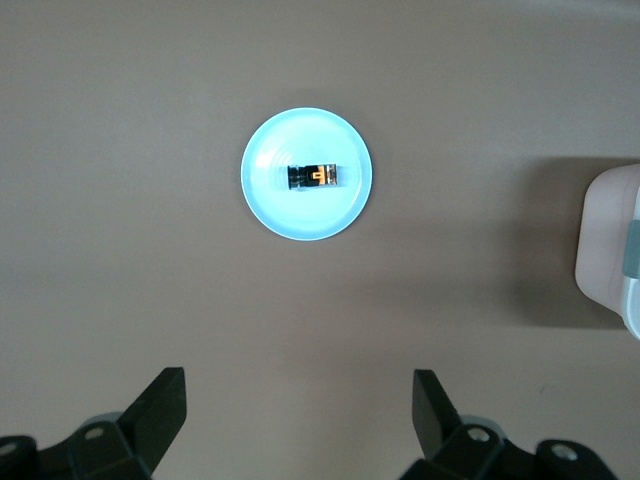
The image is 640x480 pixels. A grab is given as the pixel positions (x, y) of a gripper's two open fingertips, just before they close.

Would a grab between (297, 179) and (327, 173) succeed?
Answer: No

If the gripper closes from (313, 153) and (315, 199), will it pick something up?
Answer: Yes

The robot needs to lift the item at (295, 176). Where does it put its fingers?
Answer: [[311, 158], [313, 193]]

